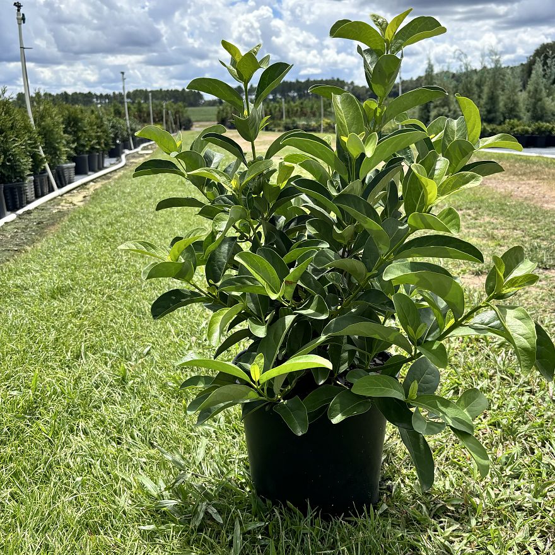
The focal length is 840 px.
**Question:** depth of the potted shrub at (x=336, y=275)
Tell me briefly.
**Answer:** The depth of the potted shrub at (x=336, y=275) is 1.70 m.

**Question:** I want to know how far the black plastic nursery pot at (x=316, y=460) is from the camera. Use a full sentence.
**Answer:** From the look of it, the black plastic nursery pot at (x=316, y=460) is 1.79 m from the camera.

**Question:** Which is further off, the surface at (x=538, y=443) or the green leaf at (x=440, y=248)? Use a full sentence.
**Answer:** Of the surface at (x=538, y=443) and the green leaf at (x=440, y=248), the one with the larger depth is the surface at (x=538, y=443).

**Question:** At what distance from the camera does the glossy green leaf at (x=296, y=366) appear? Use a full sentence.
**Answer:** Looking through the camera, the glossy green leaf at (x=296, y=366) is about 1.48 m away.

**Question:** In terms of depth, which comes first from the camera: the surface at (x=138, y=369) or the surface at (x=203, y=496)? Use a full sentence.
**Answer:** In the comparison between the surface at (x=138, y=369) and the surface at (x=203, y=496), the closer to the camera is the surface at (x=203, y=496).

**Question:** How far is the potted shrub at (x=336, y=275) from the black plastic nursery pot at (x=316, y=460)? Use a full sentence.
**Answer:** The distance from the potted shrub at (x=336, y=275) to the black plastic nursery pot at (x=316, y=460) is 0.40 m.

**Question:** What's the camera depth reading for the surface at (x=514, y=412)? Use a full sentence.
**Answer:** From the lens, the surface at (x=514, y=412) is about 2.35 m away.

